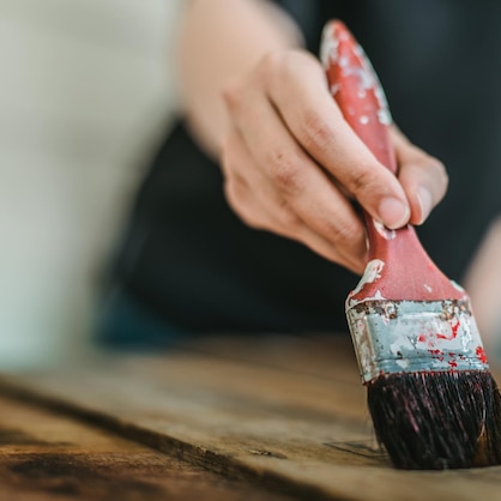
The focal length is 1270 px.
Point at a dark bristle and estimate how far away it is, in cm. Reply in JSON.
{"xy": [442, 420], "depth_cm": 48.0}
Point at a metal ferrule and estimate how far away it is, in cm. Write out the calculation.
Position in the image: (415, 337)
Opposite edges: (351, 333), (481, 340)
Apparent size = √((481 - 351)² + (340 - 333)²) = 130 px
Real size ≈ 4.9 cm
Depth = focal length × real size / apparent size = 1270 × 4.9 / 130 = 47.9 cm
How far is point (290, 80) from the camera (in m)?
0.549
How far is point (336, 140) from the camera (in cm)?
53.0
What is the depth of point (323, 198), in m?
0.544
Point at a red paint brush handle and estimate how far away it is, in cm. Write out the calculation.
Position in the image: (375, 133)
Opposite edges: (337, 20), (411, 299)
Apparent size = √((411 - 337)² + (299 - 20)²) = 289 px
Real size ≈ 12.4 cm
Depth = focal length × real size / apparent size = 1270 × 12.4 / 289 = 54.5 cm
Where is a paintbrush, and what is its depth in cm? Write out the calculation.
Position in the image: (414, 315)
Opposite edges: (334, 20), (457, 466)
Apparent size = √((457 - 334)² + (466 - 20)²) = 463 px
Real size ≈ 17.7 cm
Depth = focal length × real size / apparent size = 1270 × 17.7 / 463 = 48.6 cm
